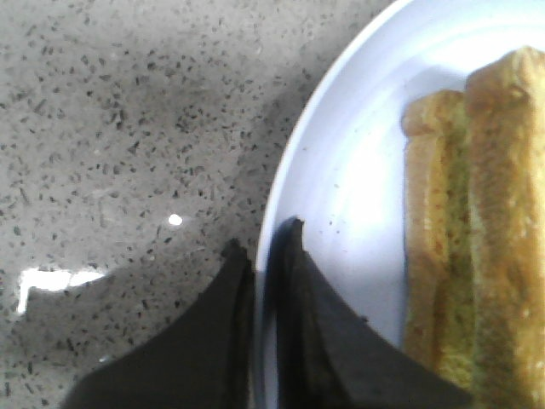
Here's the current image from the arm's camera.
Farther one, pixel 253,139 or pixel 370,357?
pixel 253,139
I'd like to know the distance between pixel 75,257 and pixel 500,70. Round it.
about 14 cm
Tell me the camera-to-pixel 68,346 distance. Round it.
about 13 cm
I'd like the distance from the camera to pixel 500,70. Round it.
about 13 cm
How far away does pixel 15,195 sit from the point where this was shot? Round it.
about 13 cm
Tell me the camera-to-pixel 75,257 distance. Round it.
about 13 cm
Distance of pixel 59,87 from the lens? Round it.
about 13 cm
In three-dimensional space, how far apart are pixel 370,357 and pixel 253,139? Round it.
about 9 cm
